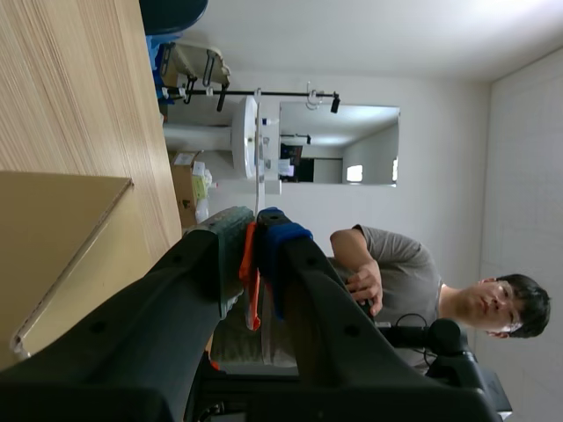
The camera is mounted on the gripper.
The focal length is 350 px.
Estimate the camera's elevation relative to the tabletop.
0.183 meters.

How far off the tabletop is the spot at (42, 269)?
0.096 meters.

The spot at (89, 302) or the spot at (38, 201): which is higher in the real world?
The spot at (89, 302).

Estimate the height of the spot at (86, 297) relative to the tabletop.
0.106 meters.

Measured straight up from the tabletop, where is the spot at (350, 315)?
0.198 meters.

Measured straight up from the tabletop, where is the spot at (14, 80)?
0.000 meters.

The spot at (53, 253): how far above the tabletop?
0.096 meters.

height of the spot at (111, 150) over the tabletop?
0.000 meters.

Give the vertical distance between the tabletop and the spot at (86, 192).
0.089 meters.

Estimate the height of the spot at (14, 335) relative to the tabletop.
0.103 meters.

